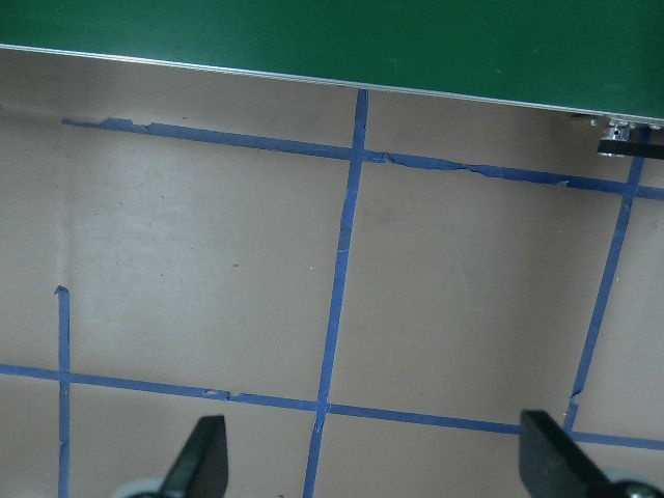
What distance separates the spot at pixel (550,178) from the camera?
0.413 metres

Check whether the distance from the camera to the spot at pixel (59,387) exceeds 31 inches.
No

